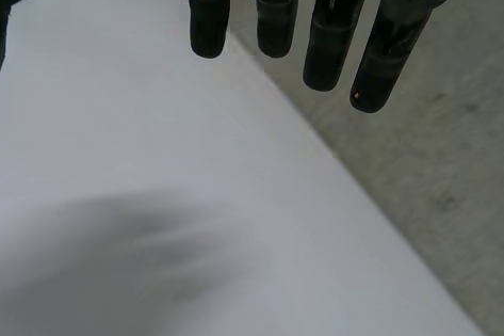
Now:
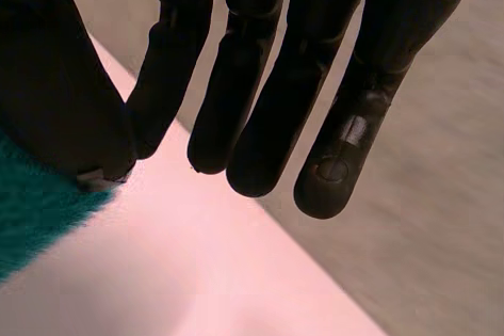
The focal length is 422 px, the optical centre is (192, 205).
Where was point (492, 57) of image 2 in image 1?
out of view
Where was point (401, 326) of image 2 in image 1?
out of view
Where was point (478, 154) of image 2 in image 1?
out of view
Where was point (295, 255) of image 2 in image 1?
out of view
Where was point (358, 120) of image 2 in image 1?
moved
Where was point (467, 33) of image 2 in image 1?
out of view
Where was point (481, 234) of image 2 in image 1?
out of view
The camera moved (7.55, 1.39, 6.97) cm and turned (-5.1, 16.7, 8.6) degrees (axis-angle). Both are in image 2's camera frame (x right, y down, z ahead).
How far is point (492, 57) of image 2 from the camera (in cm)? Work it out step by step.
Match in image 1: out of view, so can't triangulate
Depth by eye: about 43.7 cm
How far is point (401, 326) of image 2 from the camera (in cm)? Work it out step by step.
Match in image 1: out of view, so can't triangulate
Depth by eye: about 54.5 cm
